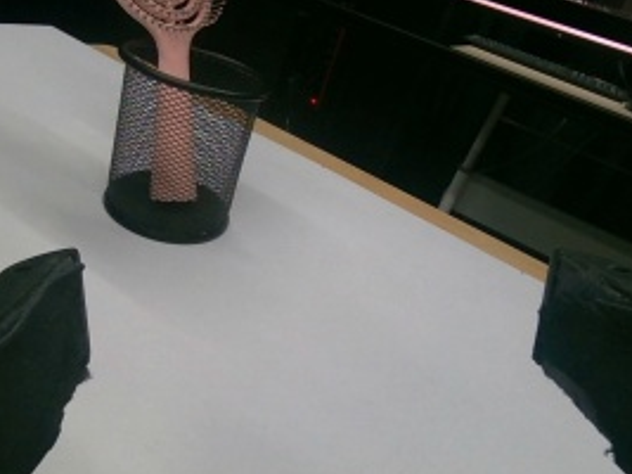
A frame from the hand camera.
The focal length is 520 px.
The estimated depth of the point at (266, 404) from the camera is 22.7 cm.
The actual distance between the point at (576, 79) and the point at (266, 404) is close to 144.7 cm.
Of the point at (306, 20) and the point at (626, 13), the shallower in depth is the point at (626, 13).
